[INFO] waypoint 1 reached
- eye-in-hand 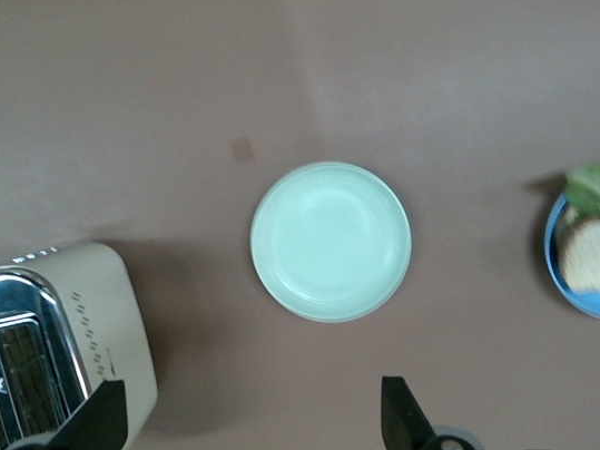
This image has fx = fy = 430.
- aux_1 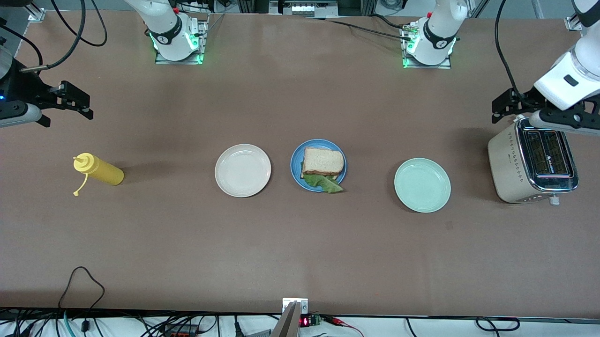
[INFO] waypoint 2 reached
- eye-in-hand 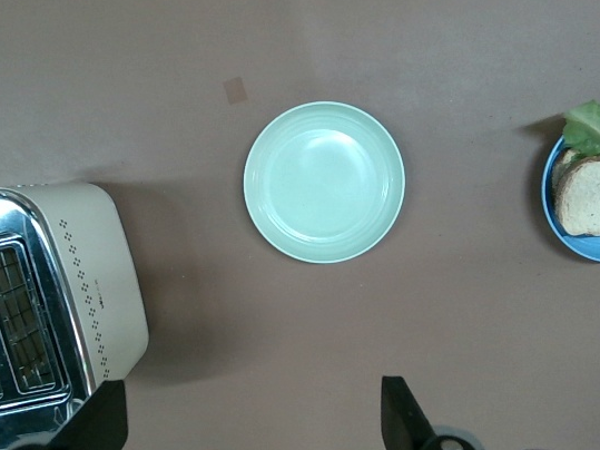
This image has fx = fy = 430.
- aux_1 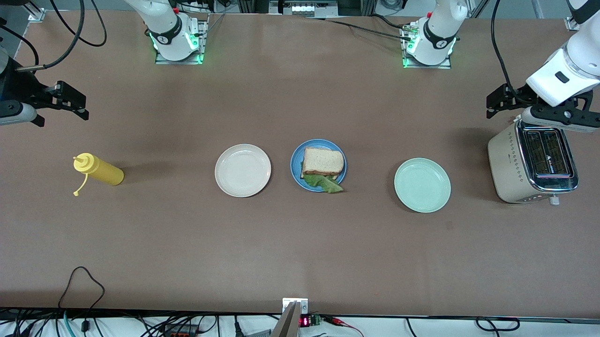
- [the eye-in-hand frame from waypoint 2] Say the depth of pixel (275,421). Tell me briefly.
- That's 60.3cm.
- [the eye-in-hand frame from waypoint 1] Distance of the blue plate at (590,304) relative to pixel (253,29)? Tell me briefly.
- Looks like 55.7cm.
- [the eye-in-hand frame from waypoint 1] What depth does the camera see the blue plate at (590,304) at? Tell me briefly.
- Looks like 56.8cm.
